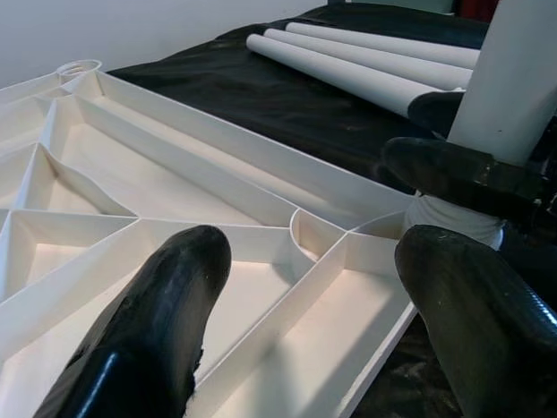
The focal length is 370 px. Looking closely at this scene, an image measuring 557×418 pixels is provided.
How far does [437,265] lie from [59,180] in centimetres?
34.2

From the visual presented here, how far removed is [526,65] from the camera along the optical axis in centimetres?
13.1

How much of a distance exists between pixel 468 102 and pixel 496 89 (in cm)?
1.3

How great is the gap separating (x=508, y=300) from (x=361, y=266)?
15.7cm

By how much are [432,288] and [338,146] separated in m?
0.272

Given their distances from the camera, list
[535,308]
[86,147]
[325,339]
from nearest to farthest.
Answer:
[535,308], [325,339], [86,147]

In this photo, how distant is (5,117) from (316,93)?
35.0 cm

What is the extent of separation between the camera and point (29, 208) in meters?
0.273

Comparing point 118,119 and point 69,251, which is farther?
point 118,119

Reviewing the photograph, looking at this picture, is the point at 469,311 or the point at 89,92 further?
the point at 89,92

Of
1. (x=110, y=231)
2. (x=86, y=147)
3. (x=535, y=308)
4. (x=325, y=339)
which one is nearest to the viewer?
(x=535, y=308)

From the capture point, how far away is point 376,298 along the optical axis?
206 millimetres

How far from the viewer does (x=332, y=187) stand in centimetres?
26.3

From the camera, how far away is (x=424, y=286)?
0.290ft

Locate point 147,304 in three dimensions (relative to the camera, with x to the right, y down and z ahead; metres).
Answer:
(-0.023, 0.017, 0.064)

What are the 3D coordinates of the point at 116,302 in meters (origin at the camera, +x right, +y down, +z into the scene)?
(-0.029, 0.017, 0.067)

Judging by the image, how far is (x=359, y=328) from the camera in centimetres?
19.5

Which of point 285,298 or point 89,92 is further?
point 89,92

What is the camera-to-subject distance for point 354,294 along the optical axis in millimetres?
210

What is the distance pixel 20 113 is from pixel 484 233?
1.533 feet

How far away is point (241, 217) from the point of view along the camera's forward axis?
27.3 cm

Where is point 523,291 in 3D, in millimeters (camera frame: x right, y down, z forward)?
(44, 15, 64)

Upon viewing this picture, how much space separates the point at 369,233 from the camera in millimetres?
223
